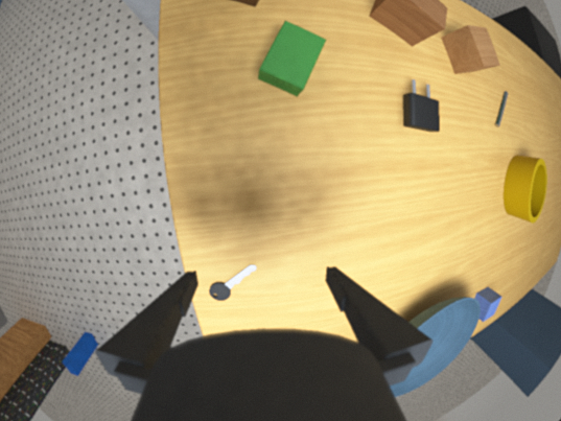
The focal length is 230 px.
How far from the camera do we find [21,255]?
2.433ft

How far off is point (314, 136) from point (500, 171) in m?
0.284

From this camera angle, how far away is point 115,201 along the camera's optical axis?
0.771m

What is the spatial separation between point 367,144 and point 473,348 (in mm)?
2878

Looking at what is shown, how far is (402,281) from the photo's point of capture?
227 millimetres

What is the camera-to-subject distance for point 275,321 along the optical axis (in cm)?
21.6

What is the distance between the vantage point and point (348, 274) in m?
0.212

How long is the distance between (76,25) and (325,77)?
127.4 centimetres

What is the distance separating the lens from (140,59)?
2.103 ft

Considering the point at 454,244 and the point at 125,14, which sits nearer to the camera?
the point at 454,244

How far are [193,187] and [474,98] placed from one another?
32.3 centimetres

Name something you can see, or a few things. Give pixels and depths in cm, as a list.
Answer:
- key (227,286): 19.5 cm
- bowl (445,337): 26.4 cm
- plug (421,111): 16.5 cm
- cube (468,49): 13.9 cm
- block (291,59): 13.4 cm

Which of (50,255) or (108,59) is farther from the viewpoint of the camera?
(50,255)

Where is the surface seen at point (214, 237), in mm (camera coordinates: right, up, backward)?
(-54, -23, -185)

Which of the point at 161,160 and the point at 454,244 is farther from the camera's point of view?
the point at 161,160

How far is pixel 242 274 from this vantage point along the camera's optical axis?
0.194 m

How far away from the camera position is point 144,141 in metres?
0.733

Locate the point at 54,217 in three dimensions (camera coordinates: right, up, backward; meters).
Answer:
(-1.079, -0.058, -0.737)
